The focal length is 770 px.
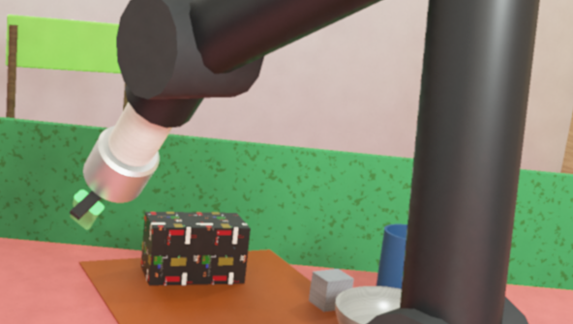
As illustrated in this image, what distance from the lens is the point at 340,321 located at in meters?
0.82

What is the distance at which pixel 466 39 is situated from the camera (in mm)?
455

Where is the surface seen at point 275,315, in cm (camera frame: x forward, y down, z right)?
(90.4, 18.1, -1.3)

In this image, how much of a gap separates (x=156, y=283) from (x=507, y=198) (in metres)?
0.57

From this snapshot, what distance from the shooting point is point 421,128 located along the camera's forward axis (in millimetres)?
485

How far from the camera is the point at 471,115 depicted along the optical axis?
46.0cm

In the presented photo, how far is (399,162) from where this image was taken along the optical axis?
4.190ft

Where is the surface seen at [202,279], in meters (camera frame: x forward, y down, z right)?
(0.968, 0.148, -0.106)

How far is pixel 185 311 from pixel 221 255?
0.346 feet

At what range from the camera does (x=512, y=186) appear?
0.48m

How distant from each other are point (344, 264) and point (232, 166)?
255 millimetres

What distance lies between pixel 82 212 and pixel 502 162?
431mm

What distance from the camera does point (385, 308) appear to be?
89.9cm

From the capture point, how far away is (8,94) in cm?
247.8

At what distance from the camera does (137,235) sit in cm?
128.2

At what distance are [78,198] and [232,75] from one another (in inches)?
8.72

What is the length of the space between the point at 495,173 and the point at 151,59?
0.30m

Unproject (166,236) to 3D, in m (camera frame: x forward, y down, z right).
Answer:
(0.938, 0.091, -0.146)
